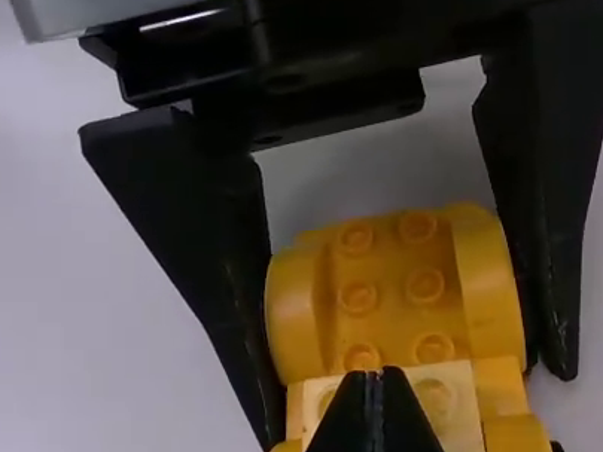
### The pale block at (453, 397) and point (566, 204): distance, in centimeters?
Around 4.3 cm

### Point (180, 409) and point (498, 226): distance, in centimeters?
Around 9.3 cm

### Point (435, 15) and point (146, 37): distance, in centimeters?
Around 5.2 cm

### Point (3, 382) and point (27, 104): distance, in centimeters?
Around 12.3 cm

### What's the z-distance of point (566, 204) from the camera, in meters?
Around 0.109 m

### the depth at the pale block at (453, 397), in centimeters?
Around 10.6 cm

